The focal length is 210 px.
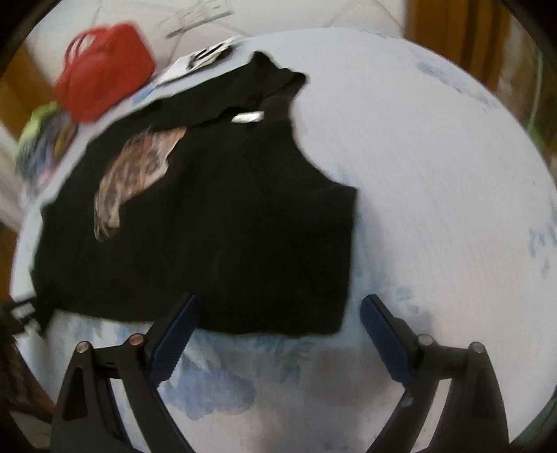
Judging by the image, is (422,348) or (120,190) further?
(120,190)

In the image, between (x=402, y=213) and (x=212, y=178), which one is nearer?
(x=402, y=213)

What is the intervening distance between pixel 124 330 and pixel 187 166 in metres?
0.164

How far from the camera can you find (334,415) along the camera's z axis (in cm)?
9.3

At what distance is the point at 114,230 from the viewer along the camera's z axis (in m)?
0.178

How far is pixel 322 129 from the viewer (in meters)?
0.183

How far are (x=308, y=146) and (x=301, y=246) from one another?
9.5 cm

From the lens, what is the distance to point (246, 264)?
13.8 centimetres

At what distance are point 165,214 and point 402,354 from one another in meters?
0.194

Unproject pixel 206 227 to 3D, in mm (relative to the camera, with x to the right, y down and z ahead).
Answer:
(-54, -6, 156)

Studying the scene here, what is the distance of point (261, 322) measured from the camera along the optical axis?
0.404 ft

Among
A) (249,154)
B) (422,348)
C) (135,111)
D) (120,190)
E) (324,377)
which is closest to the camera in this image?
(422,348)

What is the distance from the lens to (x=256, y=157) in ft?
0.562

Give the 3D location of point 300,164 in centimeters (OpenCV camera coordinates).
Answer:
(1.8, -5.7, 16.5)

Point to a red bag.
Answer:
[104, 70]

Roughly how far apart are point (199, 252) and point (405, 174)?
0.173 meters

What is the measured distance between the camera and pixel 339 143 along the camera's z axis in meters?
0.172

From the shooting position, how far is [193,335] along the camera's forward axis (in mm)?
128
